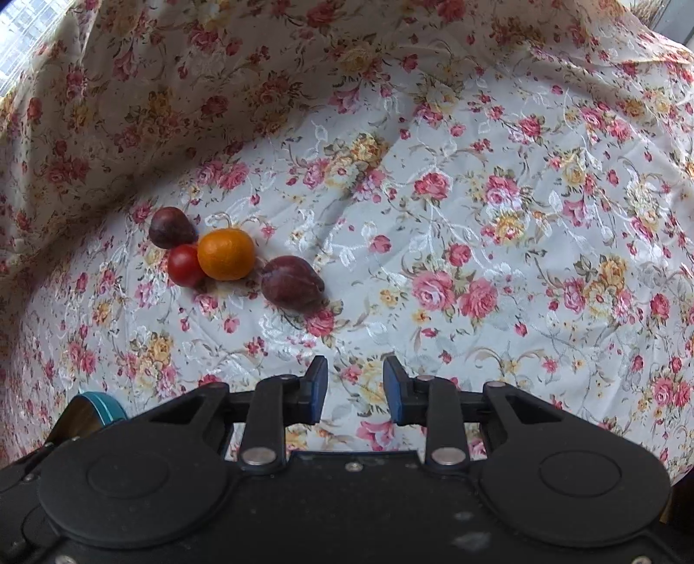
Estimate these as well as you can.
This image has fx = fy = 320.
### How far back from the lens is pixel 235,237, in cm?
Somewhere near 21.4 cm.

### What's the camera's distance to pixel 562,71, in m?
Around 0.220 m.

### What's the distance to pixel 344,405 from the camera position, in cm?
Close to 21.3 cm.

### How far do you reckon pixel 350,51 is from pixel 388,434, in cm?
approx 29.4 cm

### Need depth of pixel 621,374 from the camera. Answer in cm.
That's 18.3 cm.

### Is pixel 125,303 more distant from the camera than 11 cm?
yes

